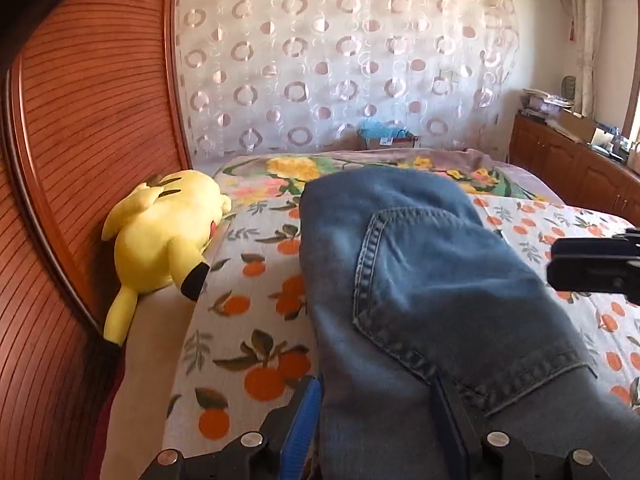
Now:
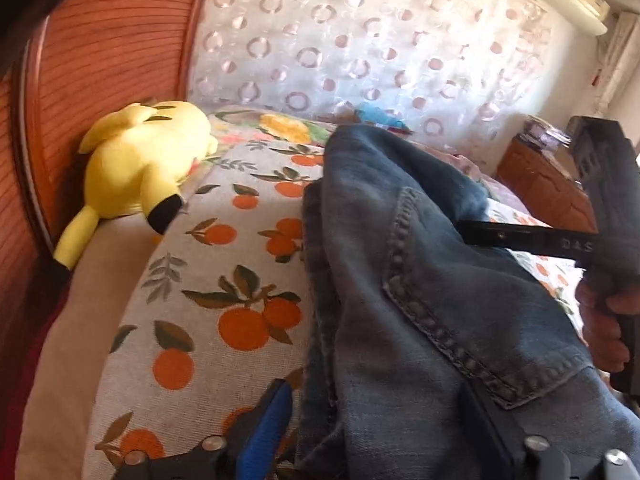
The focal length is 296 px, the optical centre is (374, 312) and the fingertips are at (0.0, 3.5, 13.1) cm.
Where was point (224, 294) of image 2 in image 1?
[246, 357]
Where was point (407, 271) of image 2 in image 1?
[373, 304]
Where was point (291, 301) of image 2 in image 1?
[300, 353]
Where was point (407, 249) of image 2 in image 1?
[371, 285]
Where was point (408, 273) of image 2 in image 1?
[374, 306]
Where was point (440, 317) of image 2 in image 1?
[408, 339]
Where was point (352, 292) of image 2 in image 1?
[324, 334]
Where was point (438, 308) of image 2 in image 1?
[405, 332]
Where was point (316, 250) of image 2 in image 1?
[308, 302]
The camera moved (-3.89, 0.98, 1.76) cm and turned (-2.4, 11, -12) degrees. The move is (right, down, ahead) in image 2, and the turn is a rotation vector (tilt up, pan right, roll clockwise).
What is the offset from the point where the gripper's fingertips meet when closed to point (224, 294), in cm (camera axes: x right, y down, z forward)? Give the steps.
Same point in image 1: (246, 357)
Lens distortion: noticeable, but triangulation still works here
Without the rotation = (246, 357) rotated by (2.4, -11, 12) degrees = (166, 312)
Parallax in x = 166 − 224 = -58 px
Pixels from centre = 166 − 374 = -208 px
Depth = (focal length × move right − pixels from centre × move ahead) ÷ parallax = (296 × (-3.89) − (-208) × 1.76) ÷ (-58) = (-1151.44 − (-366.08)) ÷ (-58) = -785.36 ÷ (-58) = 13.5 cm
Right of the camera ≈ -7.6 cm
Down from the camera ≈ -0.9 cm
From the fingertips = (right, down, depth) − fingertips = (-7.6, -0.9, 13.5) − (0.0, 3.5, 13.1) = (-7.6, -4.4, 0.4) cm
Between the fingers? no
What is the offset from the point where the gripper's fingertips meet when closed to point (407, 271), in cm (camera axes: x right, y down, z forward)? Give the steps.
Same point in image 1: (373, 304)
Lens distortion: small
Without the rotation = (373, 304) rotated by (2.4, -11, 12) degrees = (319, 285)
Parallax in x = 319 − 407 = -88 px
Pixels from centre = 319 − 374 = -55 px
Depth = (focal length × move right − pixels from centre × move ahead) ÷ parallax = (296 × (-3.89) − (-55) × 1.76) ÷ (-88) = (-1151.44 − (-96.8)) ÷ (-88) = -1054.64 ÷ (-88) = 12.0 cm
Right of the camera = (x − centre x) × depth ÷ focal length = (407 − 374) × 12.0 ÷ 296 = 1.3 cm
Down from the camera = (y − centre y) × depth ÷ focal length = (271 − 312) × 12.0 ÷ 296 = -1.7 cm
From the fingertips = (right, down, depth) − fingertips = (1.3, -1.7, 12.0) − (0.0, 3.5, 13.1) = (1.3, -5.2, -1.1) cm
Between the fingers? no
